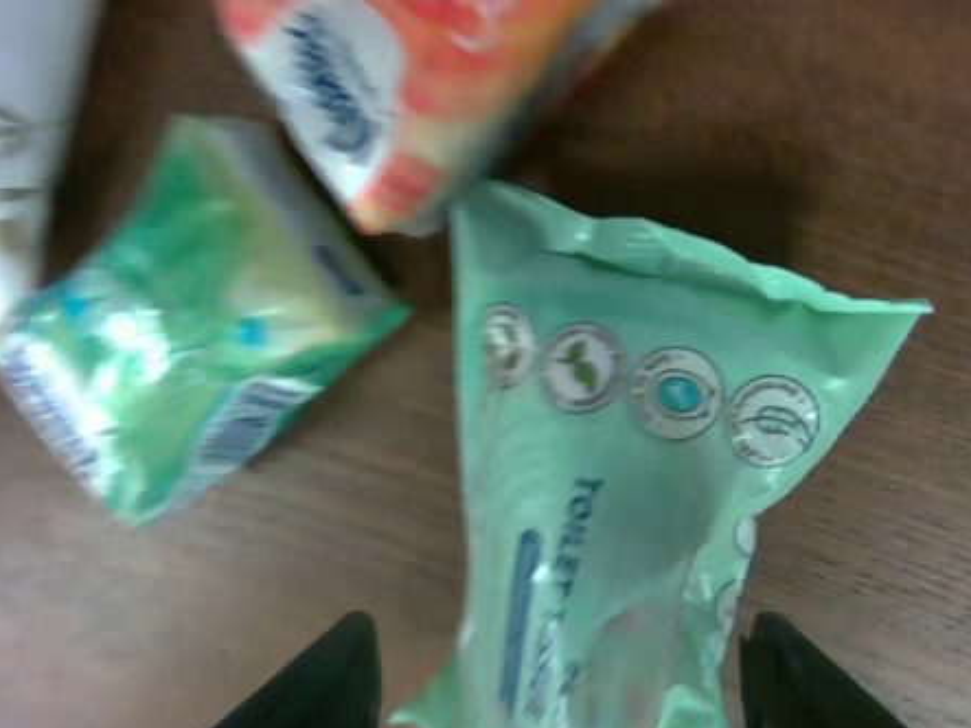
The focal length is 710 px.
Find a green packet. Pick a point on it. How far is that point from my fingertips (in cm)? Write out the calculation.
Where the fingertips would meet: pixel (548, 653), depth ≈ 9.5 cm
Green packet: pixel (174, 349), depth ≈ 12.8 cm
Forward = object depth - fingertip depth = 12.8 - 9.5 = 3.3 cm
Right of the fingertips ≈ -6.8 cm
Down from the fingertips ≈ -4.3 cm
Distance = √(forward² + right² + down²) = √(3.3² + (-6.8)² + (-4.3)²) = 8.7 cm
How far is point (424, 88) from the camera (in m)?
0.115
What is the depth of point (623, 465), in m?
0.107
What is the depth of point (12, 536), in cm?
19.7
